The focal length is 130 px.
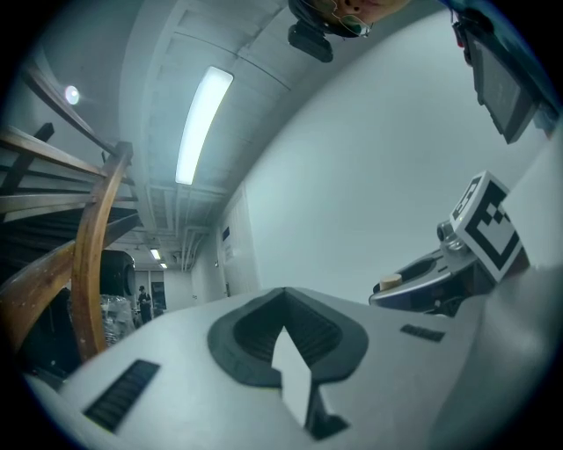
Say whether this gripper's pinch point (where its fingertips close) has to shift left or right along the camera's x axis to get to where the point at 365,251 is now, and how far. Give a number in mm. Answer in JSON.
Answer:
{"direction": "right", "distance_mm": 317}

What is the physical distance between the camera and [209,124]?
731 mm

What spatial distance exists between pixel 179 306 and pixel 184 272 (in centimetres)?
98.7

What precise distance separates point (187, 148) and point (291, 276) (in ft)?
3.953

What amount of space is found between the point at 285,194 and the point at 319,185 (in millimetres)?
248

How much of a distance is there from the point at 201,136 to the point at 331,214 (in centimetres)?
103.9

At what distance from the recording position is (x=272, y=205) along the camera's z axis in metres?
0.908

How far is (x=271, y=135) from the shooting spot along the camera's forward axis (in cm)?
98.3

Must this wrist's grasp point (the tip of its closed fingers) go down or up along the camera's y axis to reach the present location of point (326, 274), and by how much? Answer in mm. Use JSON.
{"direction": "down", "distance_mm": 185}

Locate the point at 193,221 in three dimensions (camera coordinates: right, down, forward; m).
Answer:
(-1.532, -0.025, 2.062)

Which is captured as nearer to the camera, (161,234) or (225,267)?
(225,267)

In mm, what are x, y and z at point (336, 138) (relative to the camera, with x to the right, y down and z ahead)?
(271, -426, 571)

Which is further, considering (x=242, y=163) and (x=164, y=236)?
(x=164, y=236)

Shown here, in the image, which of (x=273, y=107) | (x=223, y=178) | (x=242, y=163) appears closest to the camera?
(x=273, y=107)

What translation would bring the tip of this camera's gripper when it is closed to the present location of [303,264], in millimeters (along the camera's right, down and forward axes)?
(107, 167, 569)

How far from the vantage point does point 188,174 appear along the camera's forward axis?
1058mm

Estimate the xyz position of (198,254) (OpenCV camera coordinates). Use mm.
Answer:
(-2072, 771, 2925)

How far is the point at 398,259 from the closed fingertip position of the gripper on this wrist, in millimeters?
483

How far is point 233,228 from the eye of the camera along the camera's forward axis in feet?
4.503

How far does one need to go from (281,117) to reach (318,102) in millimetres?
348

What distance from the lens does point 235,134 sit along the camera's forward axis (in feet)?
3.641

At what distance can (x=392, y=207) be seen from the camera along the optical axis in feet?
1.307

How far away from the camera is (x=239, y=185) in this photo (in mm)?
1320

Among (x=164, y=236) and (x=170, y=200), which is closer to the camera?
(x=170, y=200)

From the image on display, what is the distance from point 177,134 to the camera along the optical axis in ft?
2.980

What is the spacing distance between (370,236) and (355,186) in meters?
0.215

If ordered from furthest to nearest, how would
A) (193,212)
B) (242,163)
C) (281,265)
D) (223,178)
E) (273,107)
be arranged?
(193,212), (223,178), (242,163), (273,107), (281,265)
